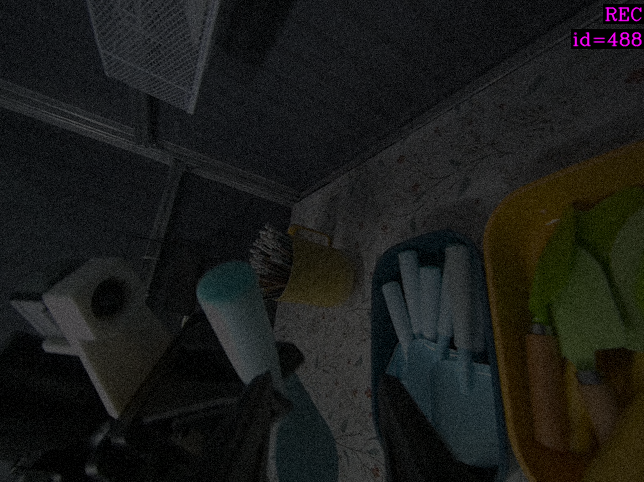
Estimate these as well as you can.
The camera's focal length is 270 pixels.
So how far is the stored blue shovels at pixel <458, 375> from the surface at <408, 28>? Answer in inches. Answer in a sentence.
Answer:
They're about 16.9 inches apart.
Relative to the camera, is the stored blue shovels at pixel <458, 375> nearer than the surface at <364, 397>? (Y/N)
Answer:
Y
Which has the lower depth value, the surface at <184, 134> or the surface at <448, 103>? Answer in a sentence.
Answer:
That would be the surface at <448, 103>.
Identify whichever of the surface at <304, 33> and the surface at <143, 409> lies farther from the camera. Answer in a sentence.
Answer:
The surface at <304, 33> sits farther back.
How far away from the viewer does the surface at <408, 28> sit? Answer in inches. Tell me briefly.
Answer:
15.0 inches from the camera.
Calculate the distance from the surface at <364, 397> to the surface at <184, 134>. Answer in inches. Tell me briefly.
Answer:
roughly 28.4 inches
